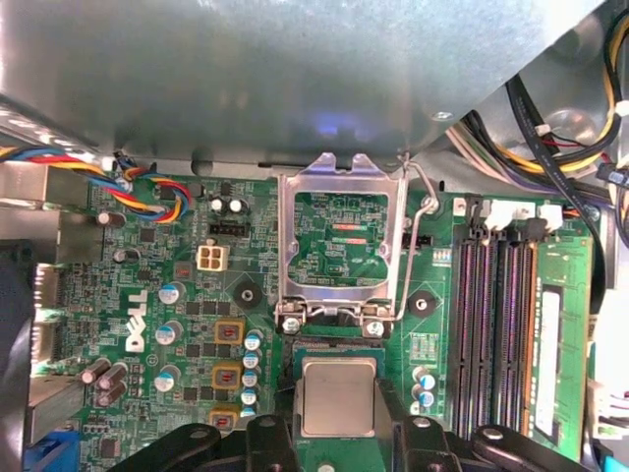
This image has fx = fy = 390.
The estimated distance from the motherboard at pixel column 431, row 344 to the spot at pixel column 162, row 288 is 117 millimeters.
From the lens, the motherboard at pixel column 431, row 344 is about 170 millimeters away.
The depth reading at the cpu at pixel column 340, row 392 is 156 millimeters.
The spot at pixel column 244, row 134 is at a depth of 132 millimeters.
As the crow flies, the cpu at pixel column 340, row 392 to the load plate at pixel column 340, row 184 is 83 millimeters.
